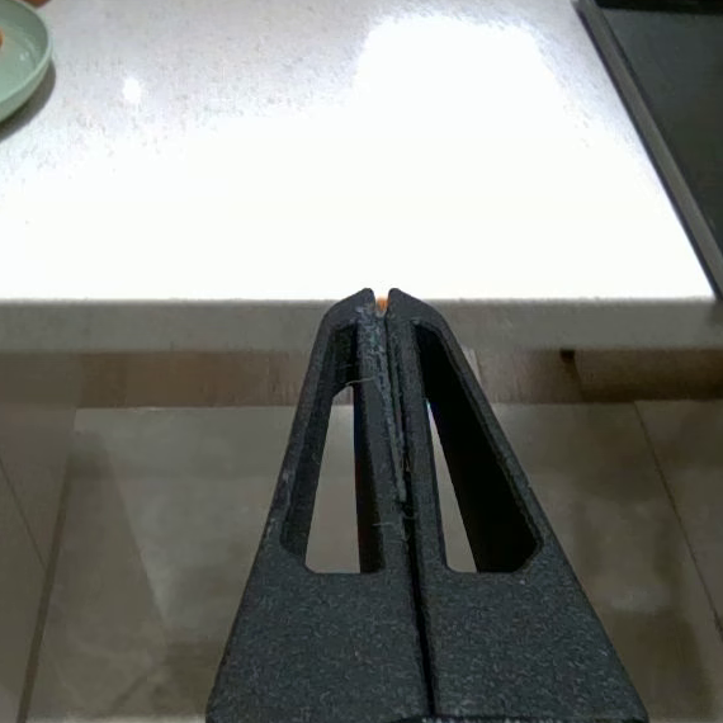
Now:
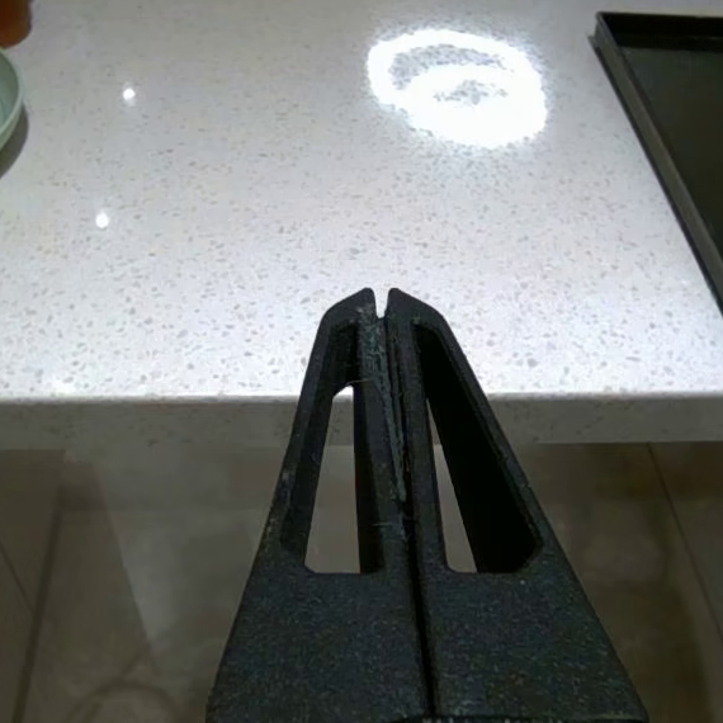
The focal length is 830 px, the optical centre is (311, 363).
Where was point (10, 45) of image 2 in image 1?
[38, 4]
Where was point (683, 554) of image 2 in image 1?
[672, 521]
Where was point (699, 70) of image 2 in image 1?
[674, 30]
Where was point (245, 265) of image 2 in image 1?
[256, 193]
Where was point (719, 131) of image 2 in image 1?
[691, 82]
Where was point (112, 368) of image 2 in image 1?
[138, 276]
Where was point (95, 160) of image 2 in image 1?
[118, 105]
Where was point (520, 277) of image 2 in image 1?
[505, 203]
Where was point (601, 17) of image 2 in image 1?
out of view
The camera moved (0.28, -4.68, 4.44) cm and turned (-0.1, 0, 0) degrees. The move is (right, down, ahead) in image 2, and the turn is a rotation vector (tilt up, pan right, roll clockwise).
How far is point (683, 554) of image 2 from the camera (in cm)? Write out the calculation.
Match in image 1: (672, 521)
Lens distortion: small
Corrected for the turn = (672, 521) rotated by (0.1, 0, 0) degrees = (672, 519)
Shift in y = 519 − 554 = -35 px
Pixels from centre = 519 − 363 = 156 px
Depth = (focal length × move down − pixels from centre × move ahead) ÷ shift = (830 × (-4.68) − 156 × 4.44) ÷ (-35) = (-3884.4 − 692.64) ÷ (-35) = -4577.04 ÷ (-35) = 130.8 cm
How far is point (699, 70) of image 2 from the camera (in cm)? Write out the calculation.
Match in image 1: (674, 30)
Lens distortion: small
Corrected for the turn = (674, 30) rotated by (0.1, 0, 0) degrees = (674, 28)
Shift in y = 28 − 70 = -42 px
Pixels from centre = 28 − 363 = -335 px
Depth = (focal length × move down − pixels from centre × move ahead) ÷ shift = (830 × (-4.68) − (-335) × 4.44) ÷ (-42) = (-3884.4 − (-1487.4)) ÷ (-42) = -2397 ÷ (-42) = 57.1 cm
